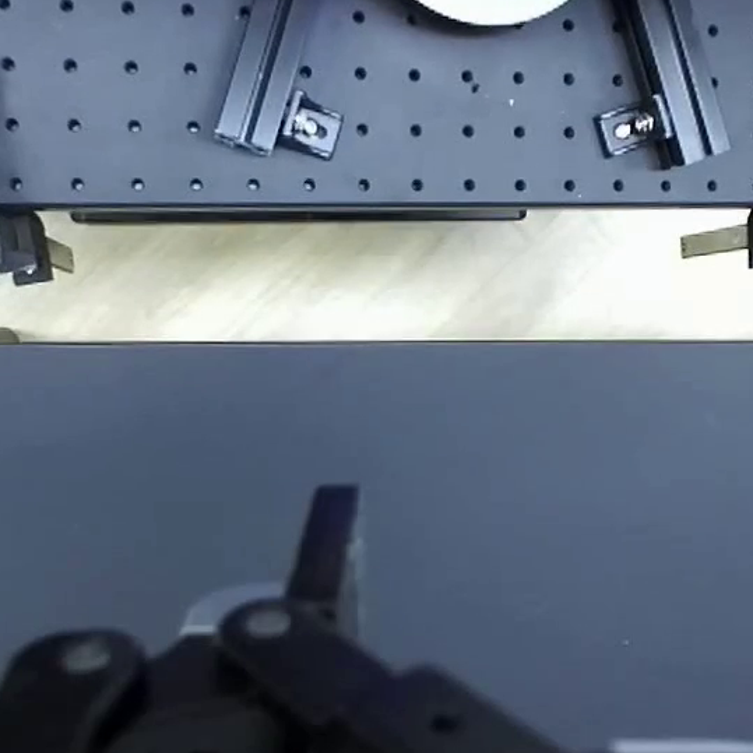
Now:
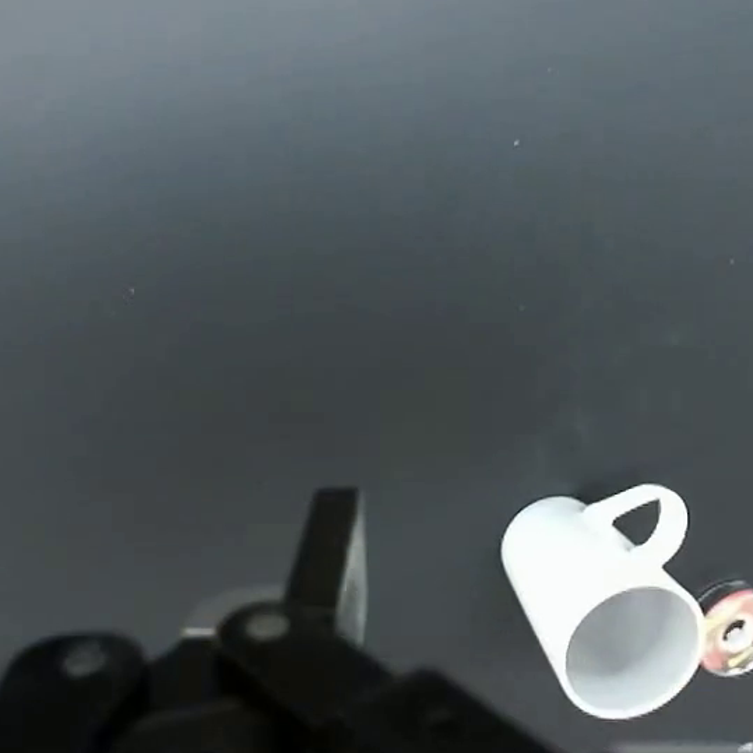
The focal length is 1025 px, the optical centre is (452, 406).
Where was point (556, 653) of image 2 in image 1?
out of view
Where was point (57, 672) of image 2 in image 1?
on the gripper
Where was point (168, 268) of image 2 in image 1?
hidden
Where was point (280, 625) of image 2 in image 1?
on the gripper
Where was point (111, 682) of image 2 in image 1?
on the gripper
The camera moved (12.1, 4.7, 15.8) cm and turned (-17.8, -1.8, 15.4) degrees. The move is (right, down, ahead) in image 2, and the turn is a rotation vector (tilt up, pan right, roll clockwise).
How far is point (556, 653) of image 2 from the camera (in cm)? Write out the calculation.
Same point in image 1: out of view, so can't triangulate
Estimated depth: about 54.4 cm
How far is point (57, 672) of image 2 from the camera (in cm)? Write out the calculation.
Same point in image 1: it moves with the camera, so can't triangulate
Estimated depth: about 10.4 cm
